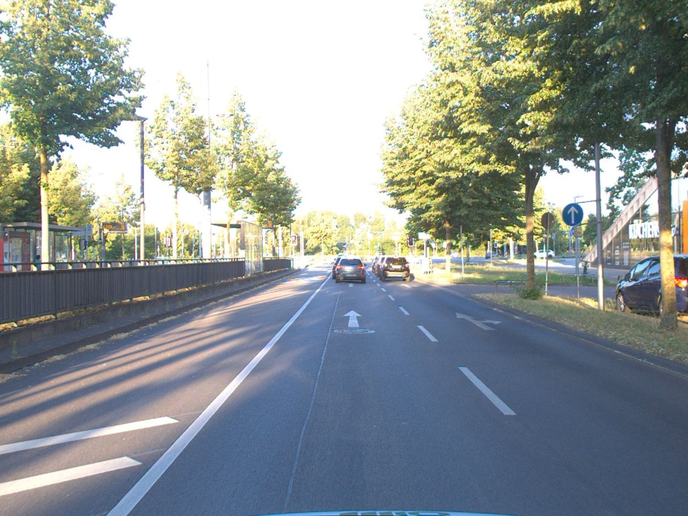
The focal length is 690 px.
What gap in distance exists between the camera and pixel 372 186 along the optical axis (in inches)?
1765

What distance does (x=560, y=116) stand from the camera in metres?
14.8

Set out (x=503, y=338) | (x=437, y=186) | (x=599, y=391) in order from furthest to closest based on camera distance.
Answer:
(x=437, y=186) > (x=503, y=338) > (x=599, y=391)

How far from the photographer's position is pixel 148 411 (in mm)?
6916

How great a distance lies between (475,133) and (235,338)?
1268 cm

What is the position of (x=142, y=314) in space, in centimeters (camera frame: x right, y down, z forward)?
(-479, 127, 1665)

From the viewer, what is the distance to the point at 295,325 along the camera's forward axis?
15.5 meters

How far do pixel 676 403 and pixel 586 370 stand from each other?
83.1 inches

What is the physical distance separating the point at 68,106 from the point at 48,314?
11.8ft

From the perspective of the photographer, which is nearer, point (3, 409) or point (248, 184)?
point (3, 409)

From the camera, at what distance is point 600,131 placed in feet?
50.0

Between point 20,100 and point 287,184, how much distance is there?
3071 cm

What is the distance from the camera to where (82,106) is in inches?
497

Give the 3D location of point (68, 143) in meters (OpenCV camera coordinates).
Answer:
(-5.41, -2.14, 13.72)

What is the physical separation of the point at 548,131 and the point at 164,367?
1045 cm

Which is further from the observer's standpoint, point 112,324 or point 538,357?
point 112,324

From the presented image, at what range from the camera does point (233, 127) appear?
3192 centimetres

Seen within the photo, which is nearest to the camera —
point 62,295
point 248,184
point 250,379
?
point 250,379

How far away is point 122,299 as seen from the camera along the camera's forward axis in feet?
52.0

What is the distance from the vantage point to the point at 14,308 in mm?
10738

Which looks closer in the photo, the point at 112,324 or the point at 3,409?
the point at 3,409

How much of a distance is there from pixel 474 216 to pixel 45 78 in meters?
30.6

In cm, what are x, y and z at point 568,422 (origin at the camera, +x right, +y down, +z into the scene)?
(213, 149, 654)
